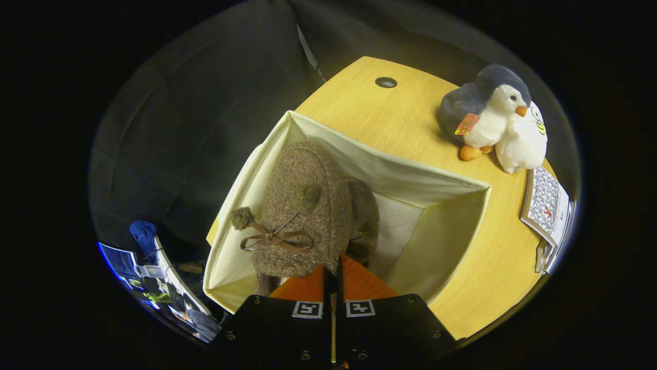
(1) Say the depth of the point at x=218, y=149. Use m.
Solution: 0.571 meters.
(2) Looking at this photo, what's the depth of the wooden table at pixel x=400, y=118? Use m.
Solution: 0.300 meters.
(3) I'd like the distance from the camera to the point at x=208, y=140. Use m.
Solution: 0.503 meters.
(4) How far away does the cream fabric storage box at pixel x=395, y=172 sit from the point where this was shot? Use m.
Solution: 0.135 meters.
(5) Tell me the distance between the camera and the point at x=206, y=134. Use m.
Solution: 0.477 meters.
(6) Would you say the fuzzy brown shoe at pixel x=303, y=205 lies more than 0.06 meters from where the camera is? Return a boolean.
Solution: True
(7) Measure the straight-line distance from the fuzzy brown shoe at pixel x=303, y=205 to the point at x=223, y=161. Use m.
Solution: 0.712 meters.
